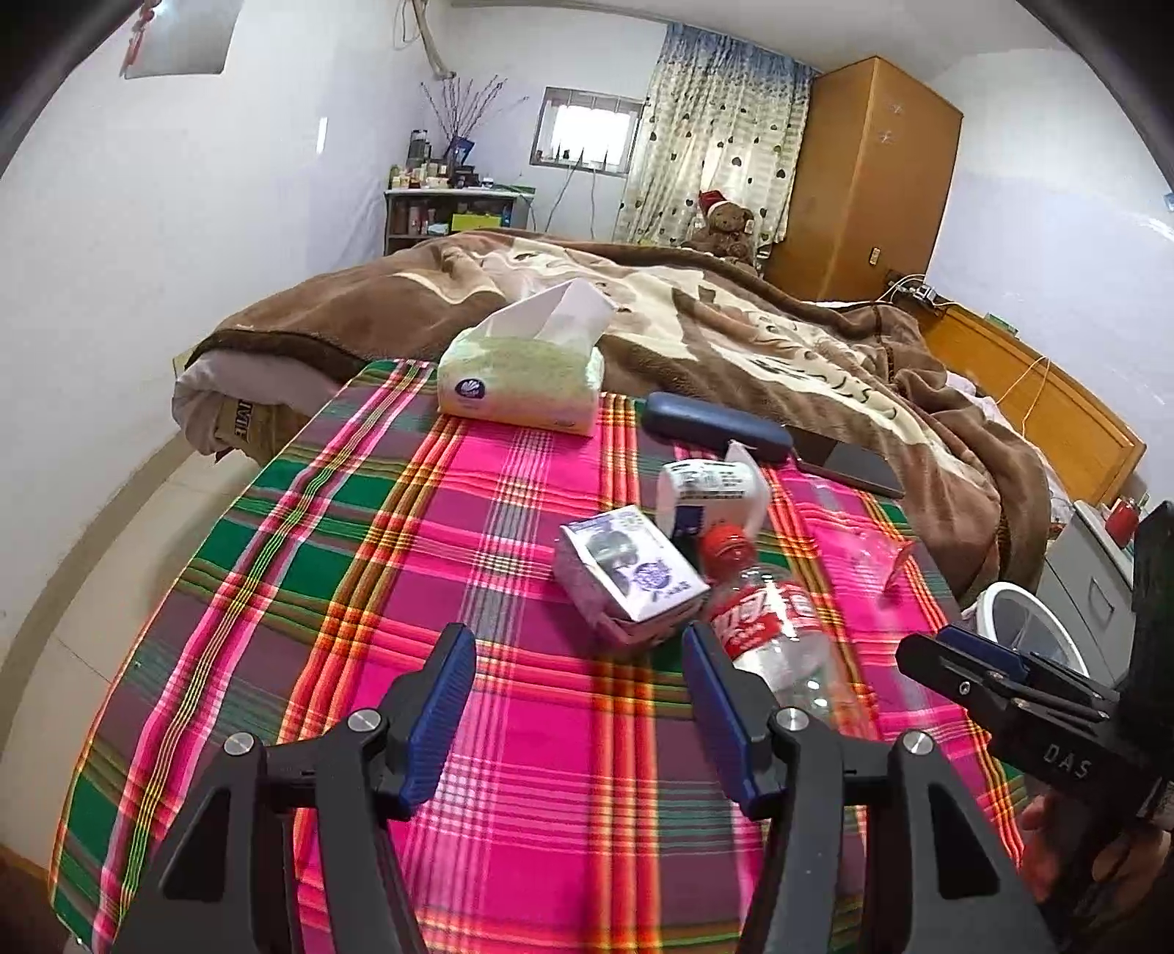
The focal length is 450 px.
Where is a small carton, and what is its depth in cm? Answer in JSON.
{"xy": [621, 571], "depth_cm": 22.0}
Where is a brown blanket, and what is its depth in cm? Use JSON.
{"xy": [845, 356], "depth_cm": 104.9}
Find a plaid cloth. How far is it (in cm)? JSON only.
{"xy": [580, 823], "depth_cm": 15.5}
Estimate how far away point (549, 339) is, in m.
0.358
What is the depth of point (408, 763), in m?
0.067
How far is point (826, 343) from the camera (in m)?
1.125
